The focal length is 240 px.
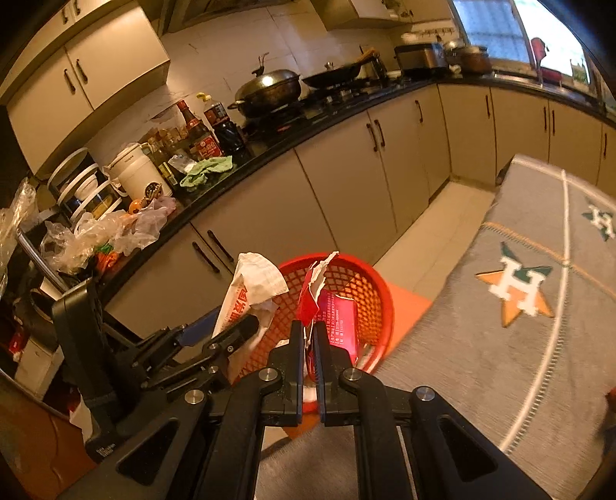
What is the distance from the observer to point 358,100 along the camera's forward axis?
30.28 inches

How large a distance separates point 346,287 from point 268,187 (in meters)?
0.496

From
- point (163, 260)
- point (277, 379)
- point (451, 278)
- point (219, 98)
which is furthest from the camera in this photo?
point (219, 98)

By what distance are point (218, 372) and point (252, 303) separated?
69 mm

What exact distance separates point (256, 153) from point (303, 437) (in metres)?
0.725

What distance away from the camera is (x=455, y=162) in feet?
4.205

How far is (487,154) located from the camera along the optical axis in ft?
3.356

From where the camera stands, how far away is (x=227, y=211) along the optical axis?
0.655 m

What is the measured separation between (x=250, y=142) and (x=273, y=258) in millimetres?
459

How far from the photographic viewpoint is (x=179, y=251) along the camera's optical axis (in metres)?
0.614

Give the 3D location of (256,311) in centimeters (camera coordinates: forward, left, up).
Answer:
(19.3, 4.0, -3.9)

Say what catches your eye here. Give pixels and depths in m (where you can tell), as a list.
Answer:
- torn red carton (339, 319): 0.155 m
- basket (370, 292): 0.270 m
- orange stool (408, 304): 0.376 m
- grey-clothed table (520, 327)
- wrapper (250, 289): 0.183 m

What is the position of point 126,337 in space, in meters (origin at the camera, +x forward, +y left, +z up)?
(0.601, 0.596, -0.241)

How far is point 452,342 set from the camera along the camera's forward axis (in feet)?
0.568

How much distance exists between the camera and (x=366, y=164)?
0.895 meters

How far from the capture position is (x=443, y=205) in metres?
1.303

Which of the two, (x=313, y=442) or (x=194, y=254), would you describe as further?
(x=194, y=254)

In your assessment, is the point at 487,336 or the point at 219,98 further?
the point at 219,98
